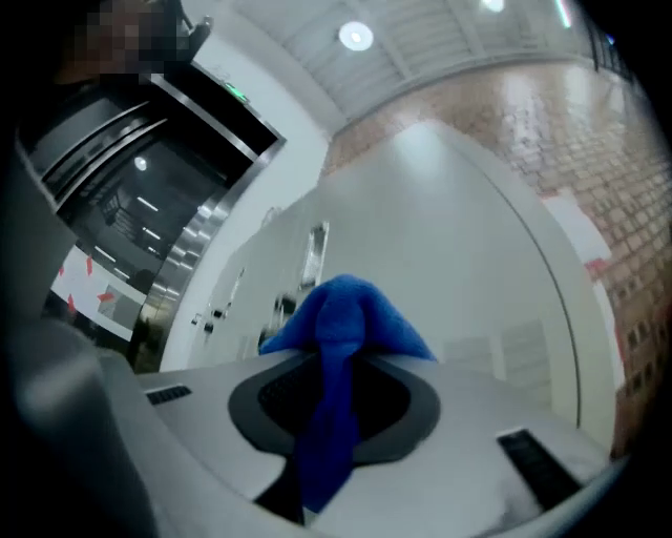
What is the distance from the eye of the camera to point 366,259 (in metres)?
0.158

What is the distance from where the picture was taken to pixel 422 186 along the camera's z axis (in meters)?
0.156

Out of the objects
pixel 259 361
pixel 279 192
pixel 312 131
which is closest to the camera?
pixel 259 361

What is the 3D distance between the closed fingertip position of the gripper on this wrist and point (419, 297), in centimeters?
7.4

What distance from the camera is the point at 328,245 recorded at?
21.0 centimetres

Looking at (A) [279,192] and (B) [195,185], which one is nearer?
(B) [195,185]

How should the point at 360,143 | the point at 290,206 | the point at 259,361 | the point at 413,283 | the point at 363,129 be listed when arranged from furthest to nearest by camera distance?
the point at 363,129
the point at 360,143
the point at 290,206
the point at 413,283
the point at 259,361

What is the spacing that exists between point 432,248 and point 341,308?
0.089 metres

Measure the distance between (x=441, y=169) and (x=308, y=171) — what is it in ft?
5.881

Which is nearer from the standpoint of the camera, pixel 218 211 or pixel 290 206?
pixel 290 206

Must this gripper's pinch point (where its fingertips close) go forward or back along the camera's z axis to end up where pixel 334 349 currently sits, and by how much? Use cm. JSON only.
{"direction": "back", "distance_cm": 1.9}

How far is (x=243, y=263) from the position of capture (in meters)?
0.440

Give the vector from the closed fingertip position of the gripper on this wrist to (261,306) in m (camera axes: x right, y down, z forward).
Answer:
(-0.114, 0.014, 0.135)

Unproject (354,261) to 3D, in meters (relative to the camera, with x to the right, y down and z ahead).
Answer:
(0.019, -0.004, 0.167)

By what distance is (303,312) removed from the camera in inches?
3.90

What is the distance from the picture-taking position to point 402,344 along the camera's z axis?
83 mm

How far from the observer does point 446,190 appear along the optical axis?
13.3 centimetres

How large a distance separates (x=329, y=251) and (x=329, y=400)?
0.516ft

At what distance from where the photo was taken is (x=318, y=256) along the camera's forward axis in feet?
0.691

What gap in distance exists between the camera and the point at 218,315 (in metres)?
0.324

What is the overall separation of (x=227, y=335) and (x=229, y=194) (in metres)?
0.845

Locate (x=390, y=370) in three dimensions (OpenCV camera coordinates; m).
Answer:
(0.025, 0.049, 0.064)

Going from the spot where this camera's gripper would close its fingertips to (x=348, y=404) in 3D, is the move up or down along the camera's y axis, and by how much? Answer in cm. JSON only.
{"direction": "down", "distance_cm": 3.5}

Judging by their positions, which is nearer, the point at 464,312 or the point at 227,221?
the point at 464,312

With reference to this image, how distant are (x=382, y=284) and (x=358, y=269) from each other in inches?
1.28

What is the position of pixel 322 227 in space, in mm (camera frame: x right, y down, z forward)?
(-21, -58, 242)

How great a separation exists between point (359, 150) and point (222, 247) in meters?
1.562
